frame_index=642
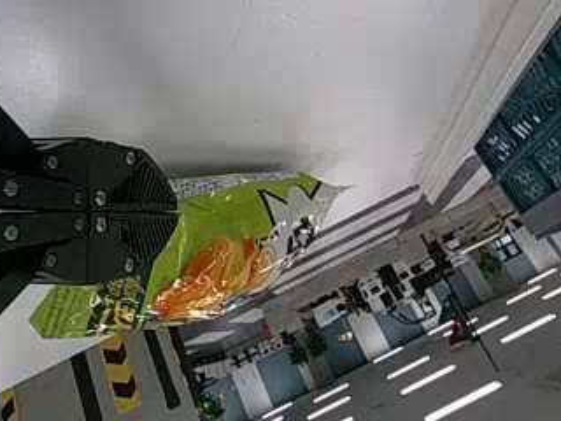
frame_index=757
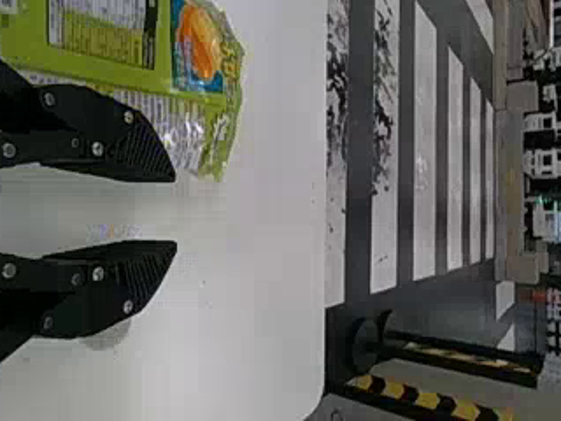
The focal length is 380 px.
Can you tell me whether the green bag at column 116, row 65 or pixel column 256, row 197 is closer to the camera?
green bag at column 116, row 65
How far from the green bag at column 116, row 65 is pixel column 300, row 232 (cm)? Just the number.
32.1
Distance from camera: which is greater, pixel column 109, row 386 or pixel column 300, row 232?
pixel column 300, row 232
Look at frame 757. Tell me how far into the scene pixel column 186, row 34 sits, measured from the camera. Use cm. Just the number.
28.6
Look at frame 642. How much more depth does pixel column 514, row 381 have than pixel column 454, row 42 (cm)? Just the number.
502.3
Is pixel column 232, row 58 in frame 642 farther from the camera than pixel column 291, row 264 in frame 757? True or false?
false
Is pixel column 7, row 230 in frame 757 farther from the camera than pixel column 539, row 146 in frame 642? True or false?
false
